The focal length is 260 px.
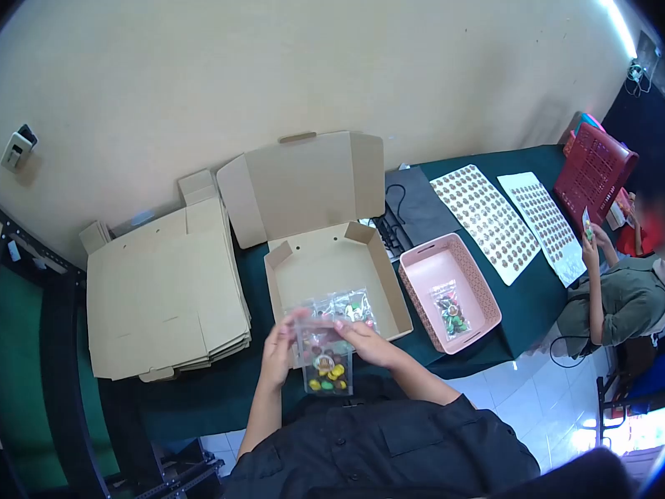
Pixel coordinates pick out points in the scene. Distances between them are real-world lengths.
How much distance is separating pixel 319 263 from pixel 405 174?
0.460 m

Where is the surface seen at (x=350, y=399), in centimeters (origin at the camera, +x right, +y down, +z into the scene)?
(3.6, 29.1, 43.3)

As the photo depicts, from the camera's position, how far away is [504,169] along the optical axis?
0.975 meters

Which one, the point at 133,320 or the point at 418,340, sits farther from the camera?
the point at 418,340

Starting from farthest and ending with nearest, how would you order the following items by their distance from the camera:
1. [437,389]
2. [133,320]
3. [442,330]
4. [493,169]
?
1. [493,169]
2. [442,330]
3. [133,320]
4. [437,389]

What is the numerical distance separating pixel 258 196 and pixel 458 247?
0.633 m

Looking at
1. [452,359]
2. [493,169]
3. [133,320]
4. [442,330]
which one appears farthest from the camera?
[493,169]

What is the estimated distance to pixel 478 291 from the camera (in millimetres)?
704

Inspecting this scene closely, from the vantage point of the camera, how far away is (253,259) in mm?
755

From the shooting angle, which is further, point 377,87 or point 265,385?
point 377,87

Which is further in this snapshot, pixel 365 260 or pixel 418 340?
pixel 365 260

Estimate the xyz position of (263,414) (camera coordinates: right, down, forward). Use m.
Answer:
(-0.117, 0.283, 0.360)

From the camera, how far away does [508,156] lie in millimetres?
1017

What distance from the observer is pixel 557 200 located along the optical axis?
2.963 feet

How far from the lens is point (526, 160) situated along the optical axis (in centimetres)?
103.2

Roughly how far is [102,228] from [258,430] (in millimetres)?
704

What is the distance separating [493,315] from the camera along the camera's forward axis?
64.6 cm

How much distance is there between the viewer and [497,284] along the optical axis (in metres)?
0.713

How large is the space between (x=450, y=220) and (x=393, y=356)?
60.2 centimetres

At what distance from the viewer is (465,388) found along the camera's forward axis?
128.2 centimetres

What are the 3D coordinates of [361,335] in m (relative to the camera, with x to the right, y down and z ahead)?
(0.046, 0.136, 0.386)

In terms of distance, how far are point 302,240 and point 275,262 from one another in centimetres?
11.8

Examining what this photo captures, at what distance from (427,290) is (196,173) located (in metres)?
0.733
